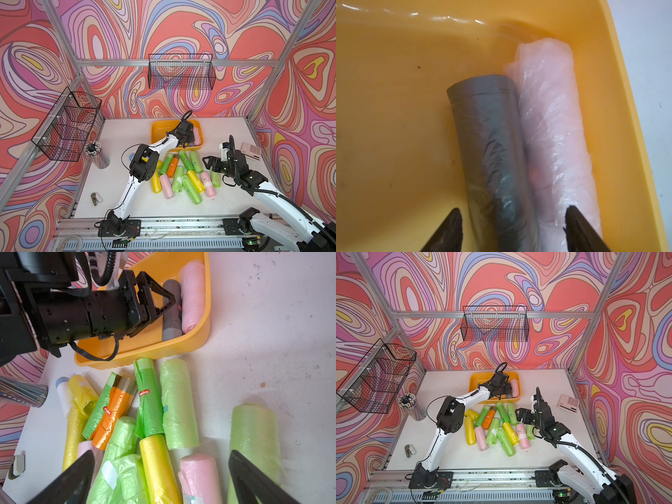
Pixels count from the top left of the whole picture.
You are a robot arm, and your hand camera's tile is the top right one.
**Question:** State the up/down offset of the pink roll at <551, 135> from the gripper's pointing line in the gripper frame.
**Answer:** up 16 mm

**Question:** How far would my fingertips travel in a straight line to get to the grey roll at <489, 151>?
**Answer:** 35 mm

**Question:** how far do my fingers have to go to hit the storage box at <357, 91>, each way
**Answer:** left 97 mm, up 45 mm, forward 49 mm

